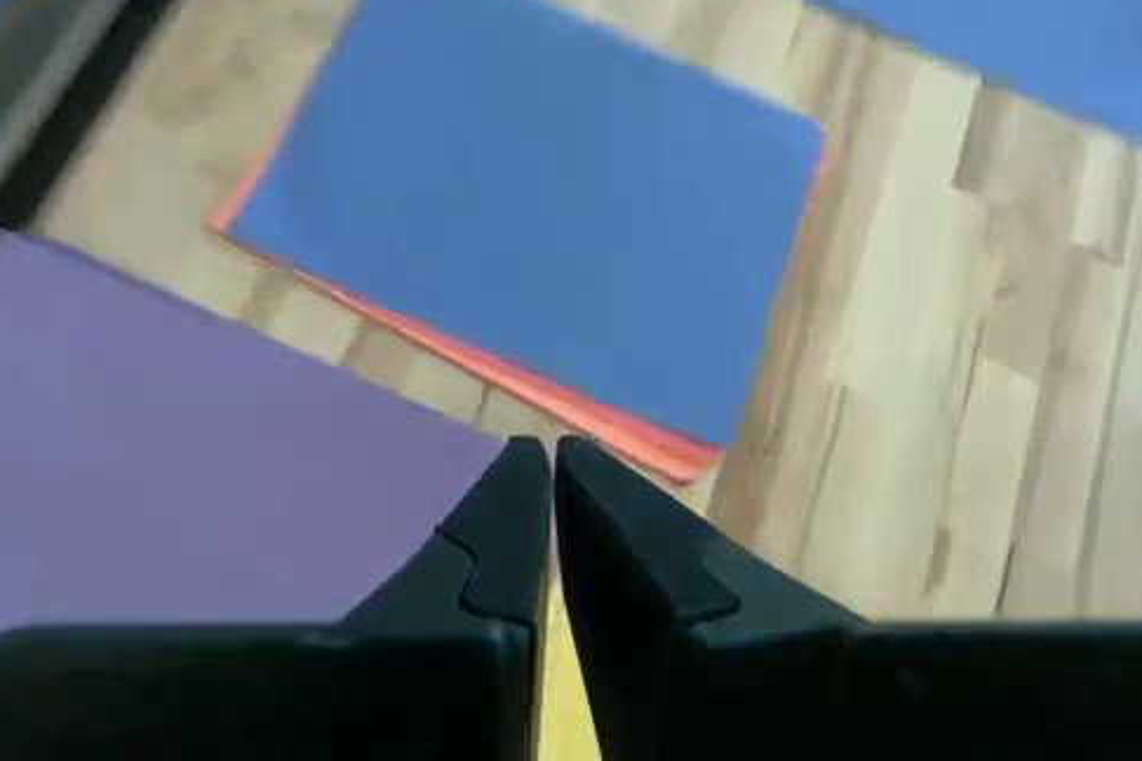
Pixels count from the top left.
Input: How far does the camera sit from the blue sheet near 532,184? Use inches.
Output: 18.0 inches
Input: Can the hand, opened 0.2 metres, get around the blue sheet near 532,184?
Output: No
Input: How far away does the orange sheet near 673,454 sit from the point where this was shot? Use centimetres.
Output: 42.9 centimetres
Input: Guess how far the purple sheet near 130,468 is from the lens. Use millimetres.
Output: 385 millimetres
